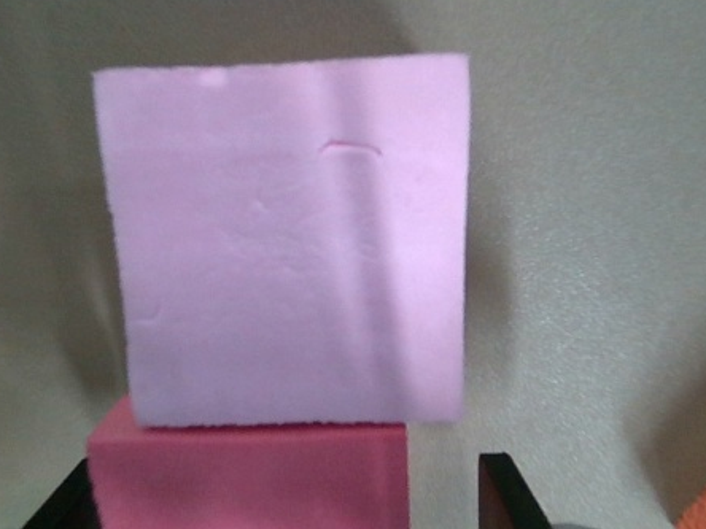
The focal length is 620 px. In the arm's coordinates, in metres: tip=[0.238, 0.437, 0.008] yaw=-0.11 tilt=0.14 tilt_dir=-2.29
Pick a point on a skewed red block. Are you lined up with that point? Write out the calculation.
Skewed red block: at (280, 521)
Spot straight below the gripper: (298, 462)
Gap right in the picture ≈ 0.003 m
Gap up in the picture ≈ 0.018 m (measured in the arm's xy plane; from this camera angle, the point appears below the landing spot)
Picture right, in the arm's axes = (cos(yaw), sin(yaw)) = (cos(-0.11), sin(-0.11)) = (0.994, -0.110)
Picture up, in the arm's axes = (-sin(yaw), cos(yaw)) = (0.110, 0.994)
Move = gap right * picture right + gap up * picture up = 0.003 * (0.994, -0.110) + 0.018 * (0.110, 0.994) = (0.005, 0.018) m
Target = tip + move = (0.238, 0.437) + (0.005, 0.018) = (0.243, 0.455) m
Length of the move = sqrt(0.005^2 + 0.018^2) = 0.019 m
Lined up (within 0.02 m)? 0.019 < 0.02, so yes
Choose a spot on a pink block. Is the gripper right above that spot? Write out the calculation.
Pink block: at (288, 197)
Spot straight below the gripper: (298, 462)
Gap right in the picture ≈ 0.006 m
Gap up in the picture ≈ 0.079 m
Picture right, in the arm's axes = (cos(yaw), sin(yaw)) = (cos(-0.11), sin(-0.11)) = (0.994, -0.110)
Picture up, in the arm's axes = (-sin(yaw), cos(yaw)) = (0.110, 0.994)
Move = gap right * picture right + gap up * picture up = 0.006 * (0.994, -0.110) + 0.079 * (0.110, 0.994) = (0.015, 0.078) m
Target = tip + move = (0.238, 0.437) + (0.015, 0.078) = (0.253, 0.515) m
Length of the move = sqrt(0.015^2 + 0.078^2) = 0.079 m
Lined up (within 0.02 m)? 0.079 >= 0.02, so no
